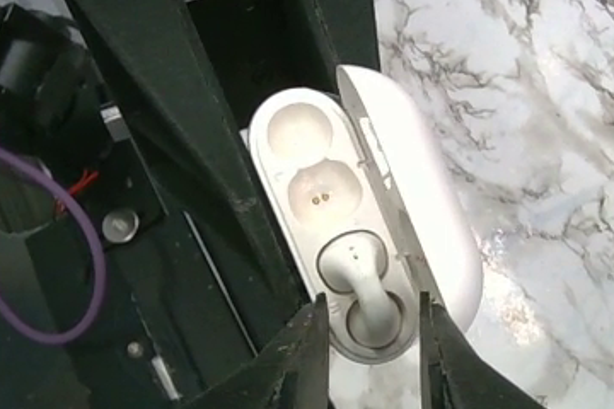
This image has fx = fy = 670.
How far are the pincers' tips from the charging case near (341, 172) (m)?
Approx. 0.033m

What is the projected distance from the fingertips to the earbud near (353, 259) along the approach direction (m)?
Approx. 0.010m

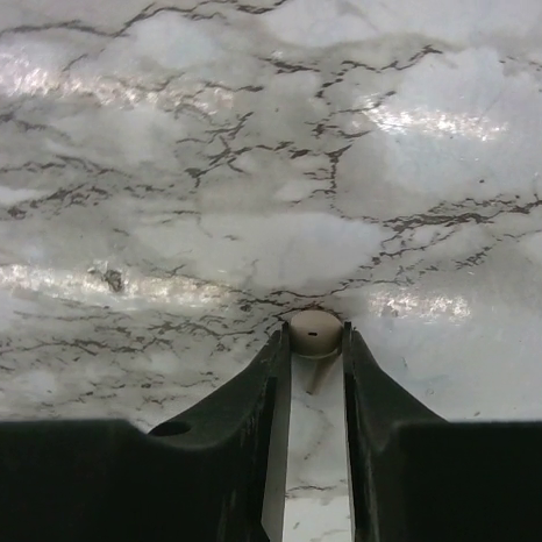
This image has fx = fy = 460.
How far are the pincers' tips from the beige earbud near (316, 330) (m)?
Approx. 0.004m

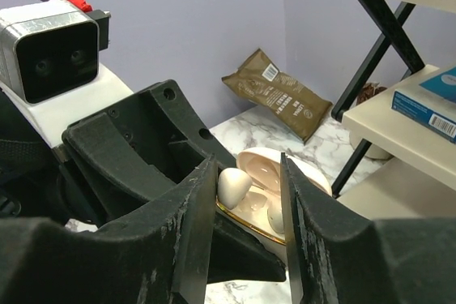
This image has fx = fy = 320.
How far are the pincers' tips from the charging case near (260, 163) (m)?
Approx. 0.012m

